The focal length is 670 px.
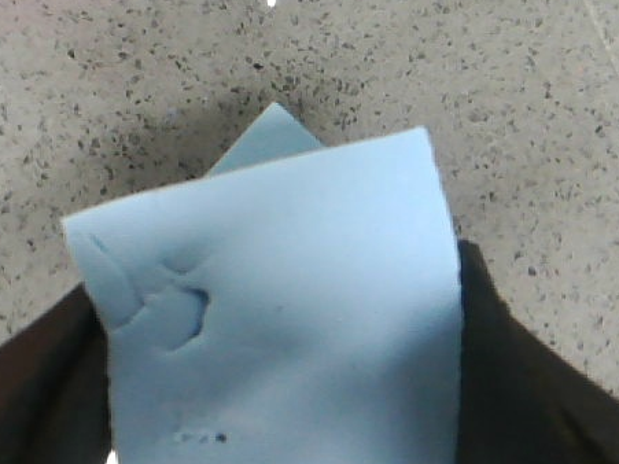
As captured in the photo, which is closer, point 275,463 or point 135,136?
point 275,463

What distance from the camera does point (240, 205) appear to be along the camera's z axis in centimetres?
10.2

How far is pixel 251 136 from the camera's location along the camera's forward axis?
0.165m

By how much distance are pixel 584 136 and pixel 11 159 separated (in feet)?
0.644

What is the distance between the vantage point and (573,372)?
3.49 inches

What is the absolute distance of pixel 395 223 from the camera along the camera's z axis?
106 millimetres

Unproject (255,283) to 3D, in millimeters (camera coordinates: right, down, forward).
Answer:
(-8, 8, 103)

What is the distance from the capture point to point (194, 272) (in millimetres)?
102

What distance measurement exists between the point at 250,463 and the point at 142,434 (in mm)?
17

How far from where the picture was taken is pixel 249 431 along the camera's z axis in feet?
0.350

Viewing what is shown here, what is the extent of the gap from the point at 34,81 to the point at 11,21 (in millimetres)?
21

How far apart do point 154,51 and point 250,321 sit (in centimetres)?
14.5

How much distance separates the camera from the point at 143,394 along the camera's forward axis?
0.104 meters

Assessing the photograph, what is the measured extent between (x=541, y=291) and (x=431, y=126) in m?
0.069

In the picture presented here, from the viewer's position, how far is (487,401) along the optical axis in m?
0.099

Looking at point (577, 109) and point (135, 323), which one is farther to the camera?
point (577, 109)

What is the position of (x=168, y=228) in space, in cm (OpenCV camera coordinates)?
(-2.1, -0.1, 10.1)

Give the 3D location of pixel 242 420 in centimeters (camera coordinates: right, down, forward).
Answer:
(-1.0, 2.9, 10.6)

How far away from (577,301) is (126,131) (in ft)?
0.546

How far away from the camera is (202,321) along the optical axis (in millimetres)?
103

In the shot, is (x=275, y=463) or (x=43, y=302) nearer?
(x=275, y=463)

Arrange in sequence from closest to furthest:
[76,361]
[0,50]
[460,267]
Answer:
[76,361], [460,267], [0,50]

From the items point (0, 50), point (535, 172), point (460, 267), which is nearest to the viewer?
point (460, 267)
